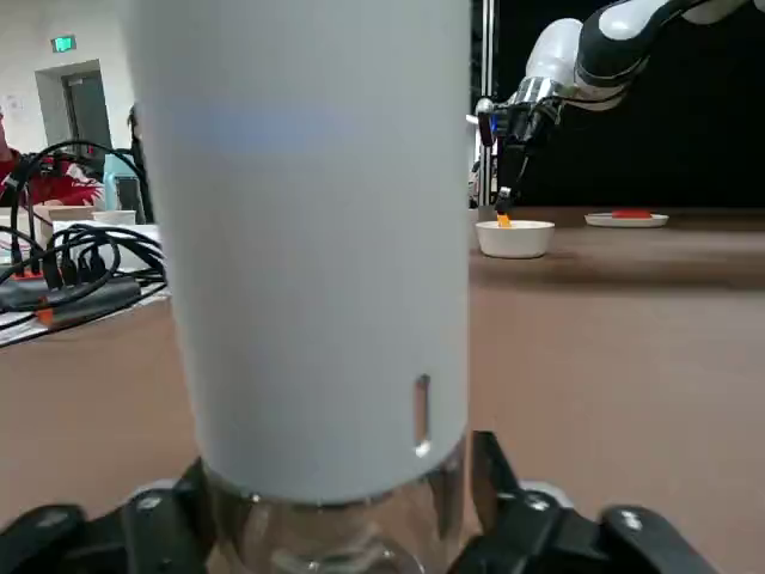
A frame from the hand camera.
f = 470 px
**how far left-right is the oil bottle at 298,239 relative to the hand
In m, please. Reply in plain English.**
Maybe 0.005 m to the left.

**Gripper vs the oil bottle at 298,239 in the camera picture: move up or move down to point straight at it? Reply in plain English.**
Up from the camera's view.

